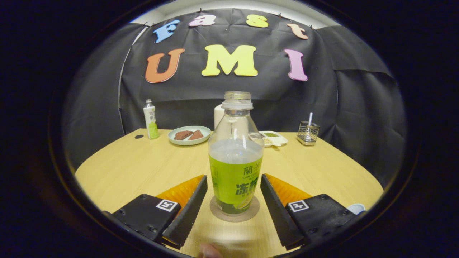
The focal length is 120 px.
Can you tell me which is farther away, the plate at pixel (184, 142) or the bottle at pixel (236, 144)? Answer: The plate, I'd say.
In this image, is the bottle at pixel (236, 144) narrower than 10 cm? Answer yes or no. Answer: Yes.
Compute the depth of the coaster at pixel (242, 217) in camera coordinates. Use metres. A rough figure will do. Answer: Roughly 0.15 m.
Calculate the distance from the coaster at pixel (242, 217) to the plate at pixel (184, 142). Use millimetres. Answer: I'd say 357 mm.
